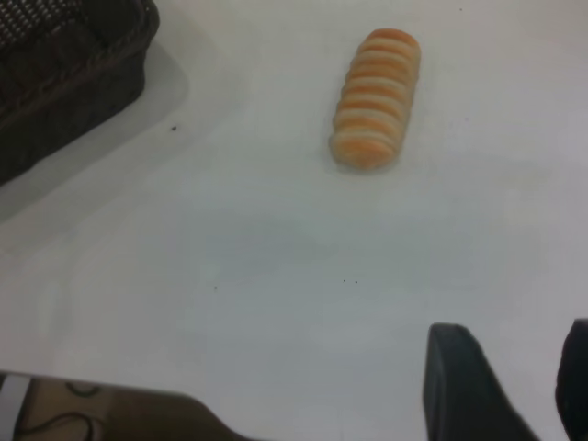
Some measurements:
A ruler laid along the bread at [376, 96] would read about 134 millimetres.
A grasp on the bread at [376, 96] requires a jaw opening of about 62 millimetres.
In camera coordinates, the basket at [64, 55] has a depth of 526 millimetres.
